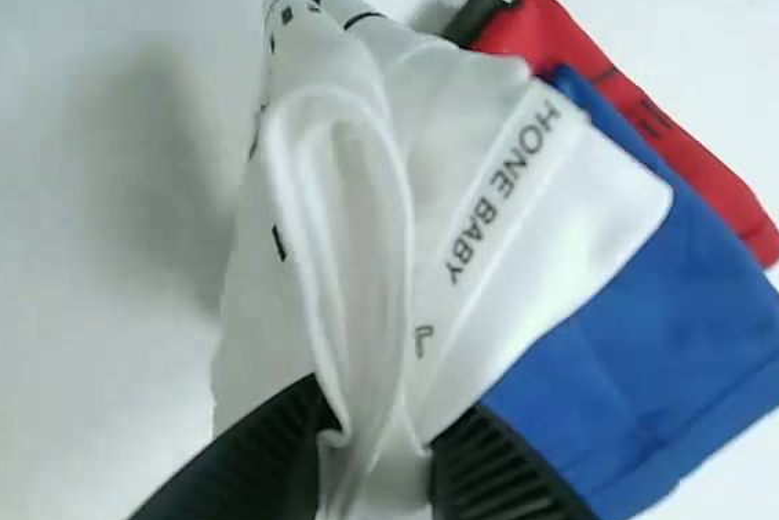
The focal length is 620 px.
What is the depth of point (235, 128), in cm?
26.2
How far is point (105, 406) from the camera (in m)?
0.258
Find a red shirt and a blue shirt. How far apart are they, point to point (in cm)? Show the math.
Red shirt: pixel (618, 100), depth ~ 27.1 cm
Blue shirt: pixel (655, 366), depth ~ 28.1 cm
Difference in the image plane ~ 11.8 cm
Depth difference = 28.1 - 27.1 = 1.0 cm
Total distance = sqrt(difference in the image plane**2 + depth difference**2) = sqrt(11.8**2 + 1.0**2) = 11.8 cm
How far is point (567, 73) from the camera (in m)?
0.255
